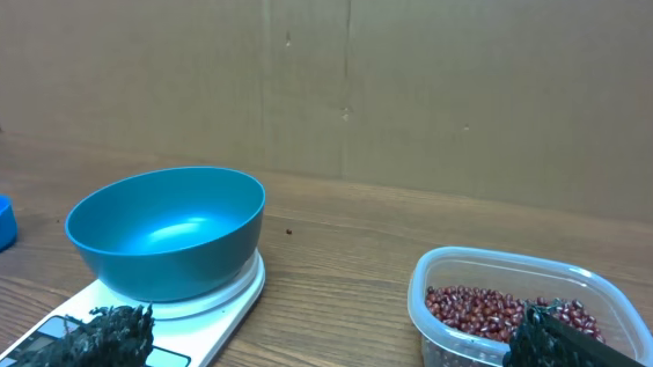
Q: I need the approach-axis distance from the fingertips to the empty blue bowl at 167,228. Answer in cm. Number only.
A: 27.4
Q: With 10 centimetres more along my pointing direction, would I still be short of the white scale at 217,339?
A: yes
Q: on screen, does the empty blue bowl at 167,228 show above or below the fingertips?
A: above
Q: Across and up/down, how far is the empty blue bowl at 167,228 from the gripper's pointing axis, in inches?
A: left 7.2, down 5.3
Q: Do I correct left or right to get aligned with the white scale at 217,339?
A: left
